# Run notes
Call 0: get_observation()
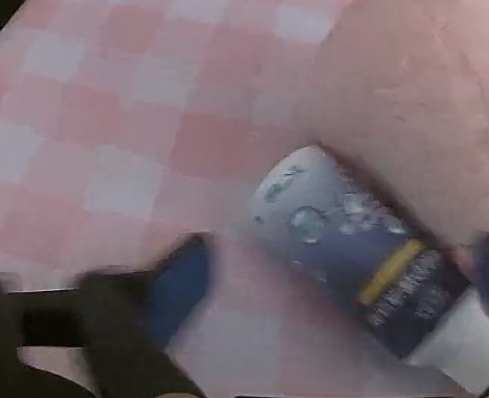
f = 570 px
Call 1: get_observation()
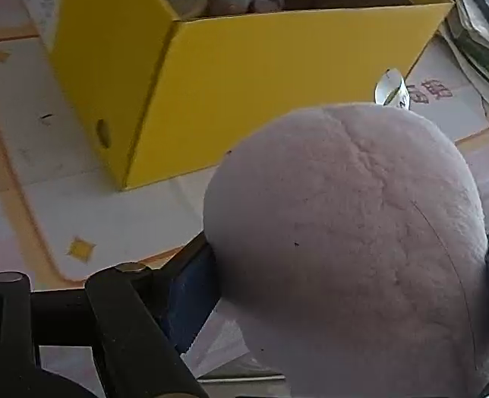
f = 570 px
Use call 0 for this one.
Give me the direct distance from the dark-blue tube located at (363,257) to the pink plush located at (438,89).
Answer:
5.4 centimeters
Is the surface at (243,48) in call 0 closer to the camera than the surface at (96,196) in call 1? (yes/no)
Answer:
Yes
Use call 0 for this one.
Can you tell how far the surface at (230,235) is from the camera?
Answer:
20.0 centimeters
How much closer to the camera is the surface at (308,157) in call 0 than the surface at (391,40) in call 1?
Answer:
18.3 centimeters
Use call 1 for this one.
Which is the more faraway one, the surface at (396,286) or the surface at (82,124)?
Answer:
The surface at (82,124)
